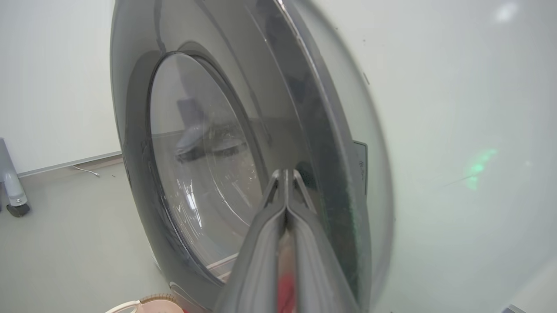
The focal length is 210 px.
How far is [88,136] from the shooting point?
0.928 metres

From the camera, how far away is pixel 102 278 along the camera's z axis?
1.833 ft

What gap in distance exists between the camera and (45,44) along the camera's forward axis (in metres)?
0.722

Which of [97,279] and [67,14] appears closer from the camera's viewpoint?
[97,279]

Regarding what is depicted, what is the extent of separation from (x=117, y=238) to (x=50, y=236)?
8.13 inches

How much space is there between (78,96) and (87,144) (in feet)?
0.703

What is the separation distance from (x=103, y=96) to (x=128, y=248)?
680 millimetres

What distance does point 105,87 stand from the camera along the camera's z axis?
89.0 centimetres

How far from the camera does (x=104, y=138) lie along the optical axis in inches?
38.13

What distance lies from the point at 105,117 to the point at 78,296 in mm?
759

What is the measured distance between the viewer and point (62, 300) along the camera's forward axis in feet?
1.603

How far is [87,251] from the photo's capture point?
623mm

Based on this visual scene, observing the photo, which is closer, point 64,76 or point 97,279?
point 97,279

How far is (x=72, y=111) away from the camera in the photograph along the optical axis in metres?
0.854

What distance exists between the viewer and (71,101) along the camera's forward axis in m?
0.838

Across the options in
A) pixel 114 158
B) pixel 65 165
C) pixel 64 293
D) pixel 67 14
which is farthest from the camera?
pixel 114 158

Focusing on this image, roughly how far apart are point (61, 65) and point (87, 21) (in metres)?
0.199

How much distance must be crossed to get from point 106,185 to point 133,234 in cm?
38.6

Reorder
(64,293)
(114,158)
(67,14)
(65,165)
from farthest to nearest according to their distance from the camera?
(114,158) > (65,165) > (67,14) > (64,293)

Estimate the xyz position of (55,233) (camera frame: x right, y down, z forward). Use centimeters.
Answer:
(-72.9, 20.3, 66.0)

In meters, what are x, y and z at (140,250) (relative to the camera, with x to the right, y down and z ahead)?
(-0.430, 0.248, 0.654)

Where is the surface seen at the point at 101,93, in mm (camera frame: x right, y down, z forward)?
(-760, -336, 889)
